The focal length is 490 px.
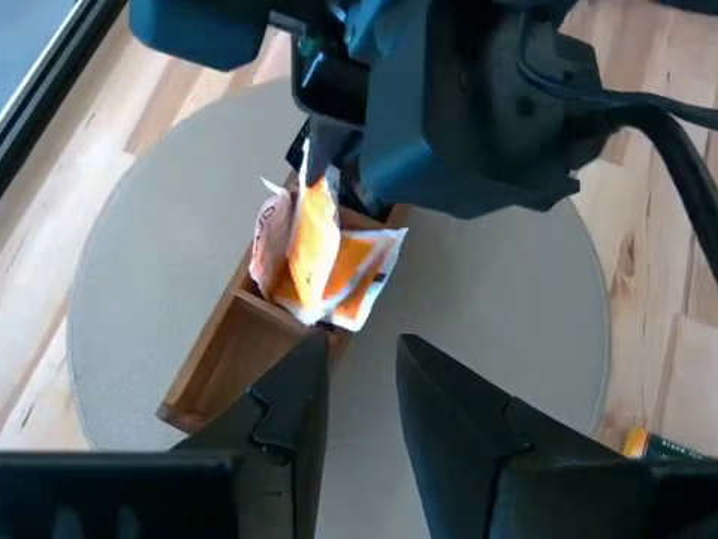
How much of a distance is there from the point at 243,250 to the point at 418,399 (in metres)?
0.281

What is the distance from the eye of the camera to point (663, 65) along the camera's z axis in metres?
0.415

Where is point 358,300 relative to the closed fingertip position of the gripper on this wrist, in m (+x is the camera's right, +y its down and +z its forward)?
(-0.004, -0.003, 0.169)

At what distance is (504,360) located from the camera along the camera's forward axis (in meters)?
0.333

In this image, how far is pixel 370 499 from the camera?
302 mm

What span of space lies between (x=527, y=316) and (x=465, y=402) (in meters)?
0.287

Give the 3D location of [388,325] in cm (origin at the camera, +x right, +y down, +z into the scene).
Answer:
(1.9, 3.9, 33.8)

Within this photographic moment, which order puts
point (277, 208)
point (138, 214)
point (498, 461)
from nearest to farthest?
point (498, 461), point (277, 208), point (138, 214)

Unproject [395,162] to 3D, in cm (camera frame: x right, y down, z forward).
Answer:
(1.0, -2.9, 13.2)

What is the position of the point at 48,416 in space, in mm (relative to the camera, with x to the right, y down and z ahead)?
(-210, 100, 311)

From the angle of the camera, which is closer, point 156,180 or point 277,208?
point 277,208

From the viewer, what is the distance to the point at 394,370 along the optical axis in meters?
0.328

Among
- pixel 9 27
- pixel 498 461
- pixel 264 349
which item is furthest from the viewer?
pixel 9 27

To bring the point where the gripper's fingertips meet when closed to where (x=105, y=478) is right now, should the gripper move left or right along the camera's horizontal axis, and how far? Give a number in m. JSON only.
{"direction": "left", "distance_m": 0.021}

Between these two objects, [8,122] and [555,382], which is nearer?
[555,382]

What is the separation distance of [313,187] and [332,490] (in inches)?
7.45

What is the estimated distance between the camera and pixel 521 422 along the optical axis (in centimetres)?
6.8

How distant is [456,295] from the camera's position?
0.346 metres

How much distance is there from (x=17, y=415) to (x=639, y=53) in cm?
55.4

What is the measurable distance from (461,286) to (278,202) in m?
0.148

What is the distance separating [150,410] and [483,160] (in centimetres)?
28.1

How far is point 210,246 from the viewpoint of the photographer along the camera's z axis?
0.352 m

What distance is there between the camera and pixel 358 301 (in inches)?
10.94

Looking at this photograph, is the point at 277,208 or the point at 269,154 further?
the point at 269,154

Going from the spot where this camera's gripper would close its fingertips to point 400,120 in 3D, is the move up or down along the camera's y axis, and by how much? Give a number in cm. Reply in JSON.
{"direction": "up", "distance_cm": 6.0}

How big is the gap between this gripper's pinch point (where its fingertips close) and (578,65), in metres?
0.109

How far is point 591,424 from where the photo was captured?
1.058 feet
